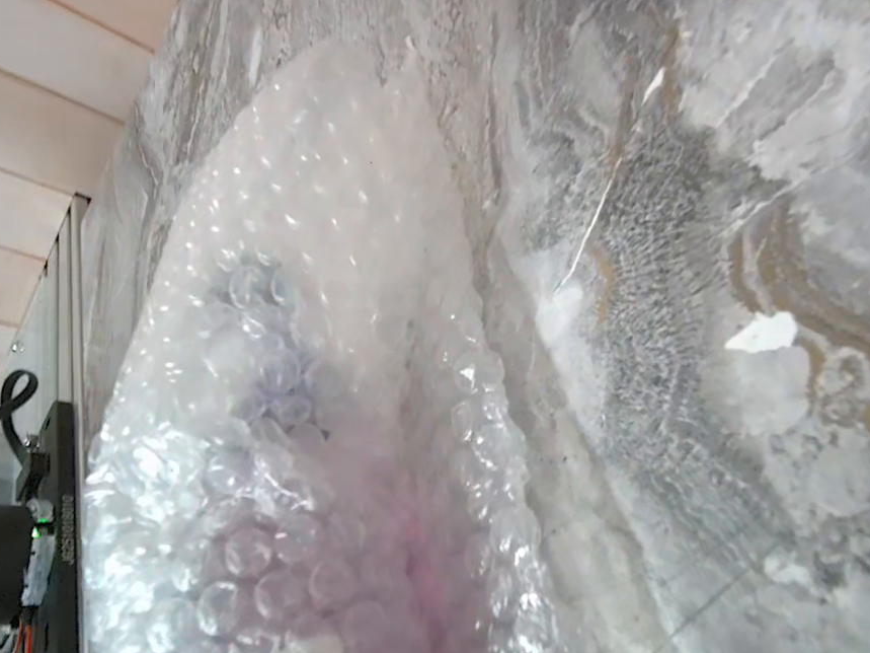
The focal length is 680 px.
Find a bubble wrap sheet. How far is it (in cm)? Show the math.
Pixel: (312, 530)
Endpoints: (88, 618), (524, 493)
Apparent size = √((524 - 88)² + (618 - 493)²) = 454 px
Physical size ≈ 9.4 cm
Depth = focal length · physical size / apparent size = 680 · 9.4 / 454 = 14.1 cm
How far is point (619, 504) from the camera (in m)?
0.138
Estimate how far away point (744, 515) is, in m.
0.119
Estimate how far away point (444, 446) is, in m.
0.180
